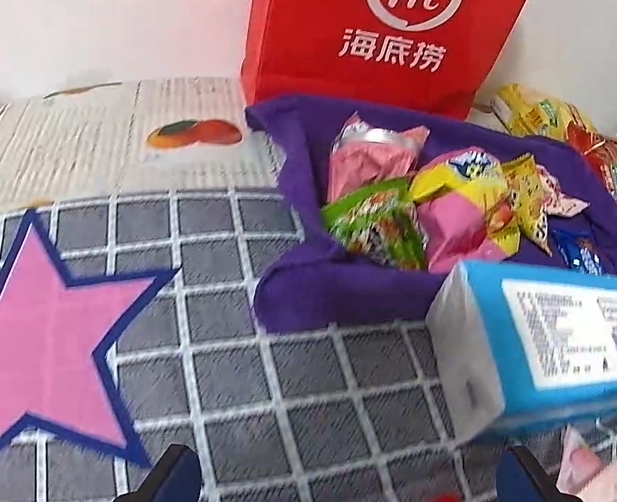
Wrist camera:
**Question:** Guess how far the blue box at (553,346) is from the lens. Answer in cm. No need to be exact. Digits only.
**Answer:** 19

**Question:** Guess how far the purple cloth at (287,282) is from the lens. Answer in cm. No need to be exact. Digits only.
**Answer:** 23

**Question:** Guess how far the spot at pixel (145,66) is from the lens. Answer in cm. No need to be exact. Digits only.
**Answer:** 41

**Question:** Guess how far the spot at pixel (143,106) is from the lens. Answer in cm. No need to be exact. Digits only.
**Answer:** 38

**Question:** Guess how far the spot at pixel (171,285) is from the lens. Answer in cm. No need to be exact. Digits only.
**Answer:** 25

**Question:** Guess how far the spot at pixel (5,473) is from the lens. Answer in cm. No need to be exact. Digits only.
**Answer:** 15

